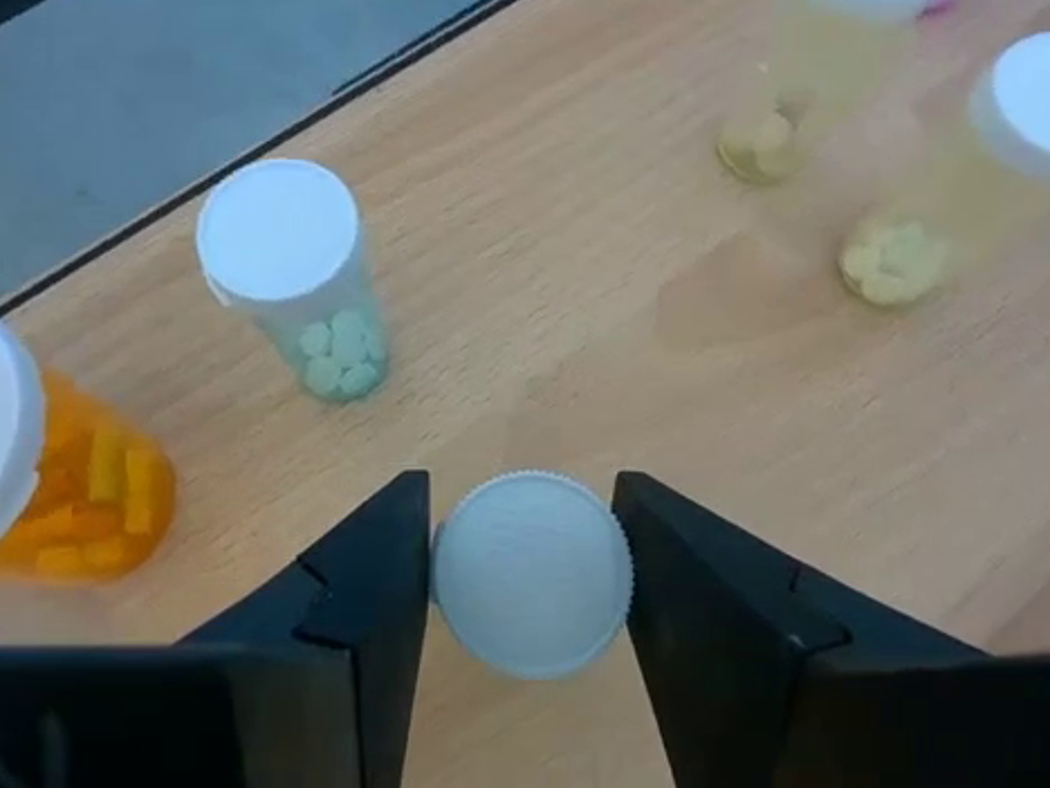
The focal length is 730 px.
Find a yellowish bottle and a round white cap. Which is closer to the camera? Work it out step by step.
Yellowish bottle: at (844, 16), depth ≈ 13.5 cm
Round white cap: at (530, 544), depth ≈ 9.7 cm
Compare the depths: 9.7 < 13.5
Closer to the camera: round white cap
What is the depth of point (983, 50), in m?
0.196
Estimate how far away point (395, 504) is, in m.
0.092
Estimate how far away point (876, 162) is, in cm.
18.7
